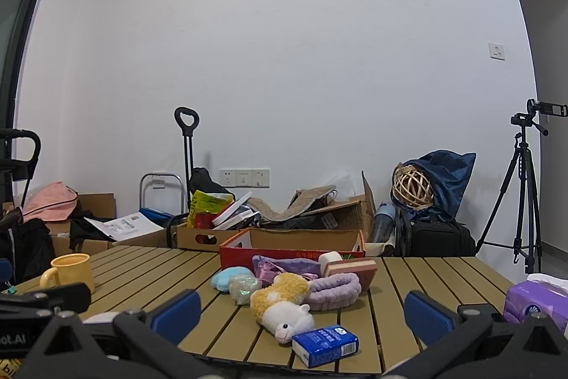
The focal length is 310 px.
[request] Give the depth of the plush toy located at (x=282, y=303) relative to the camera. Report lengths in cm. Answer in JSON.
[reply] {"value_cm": 43.9}
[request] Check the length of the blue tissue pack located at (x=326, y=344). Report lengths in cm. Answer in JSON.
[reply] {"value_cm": 8.1}
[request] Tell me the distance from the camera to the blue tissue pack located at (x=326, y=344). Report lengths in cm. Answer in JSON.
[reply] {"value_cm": 36.5}
